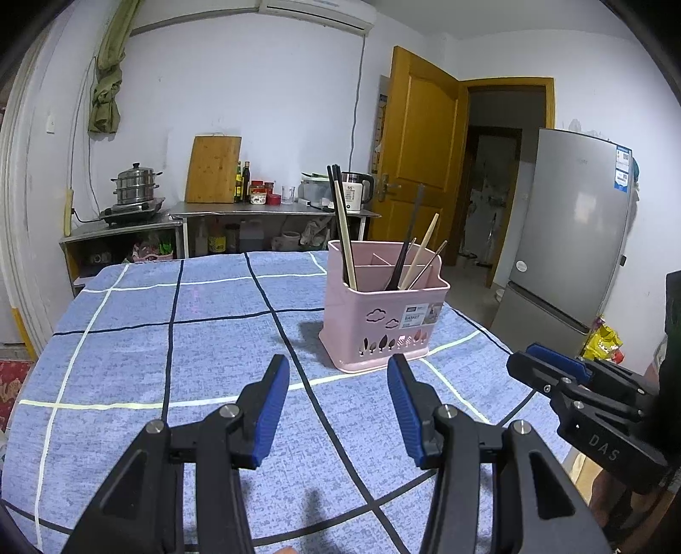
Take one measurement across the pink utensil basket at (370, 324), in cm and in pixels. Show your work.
True size ≈ 17.6 cm
Edge pixels: (378, 368), (391, 242)
Size in pixels = sqrt((391 - 378)^2 + (368 - 242)^2) = 127 px
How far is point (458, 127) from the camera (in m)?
1.591
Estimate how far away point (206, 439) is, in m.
0.061
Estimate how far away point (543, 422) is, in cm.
23.2
